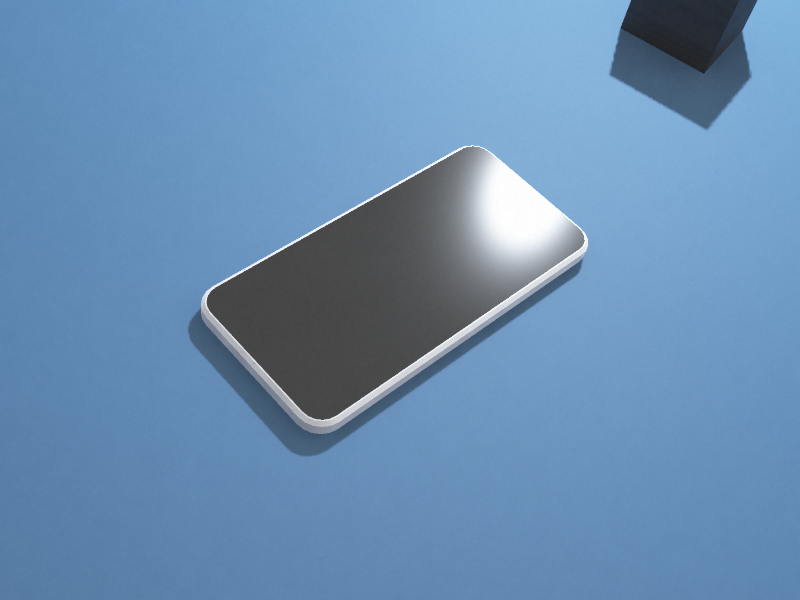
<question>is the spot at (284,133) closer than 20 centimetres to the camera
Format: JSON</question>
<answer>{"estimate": false}</answer>
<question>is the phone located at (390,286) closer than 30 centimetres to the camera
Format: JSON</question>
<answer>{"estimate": false}</answer>
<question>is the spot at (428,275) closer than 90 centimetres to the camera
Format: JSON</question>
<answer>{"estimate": true}</answer>
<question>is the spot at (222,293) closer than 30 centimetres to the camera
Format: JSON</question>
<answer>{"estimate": false}</answer>
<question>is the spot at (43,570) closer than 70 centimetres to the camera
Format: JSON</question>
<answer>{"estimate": true}</answer>
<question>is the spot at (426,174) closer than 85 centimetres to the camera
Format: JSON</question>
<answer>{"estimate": true}</answer>
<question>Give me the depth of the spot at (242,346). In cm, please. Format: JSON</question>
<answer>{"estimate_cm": 39.1}</answer>
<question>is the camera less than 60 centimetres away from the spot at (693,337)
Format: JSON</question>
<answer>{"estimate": true}</answer>
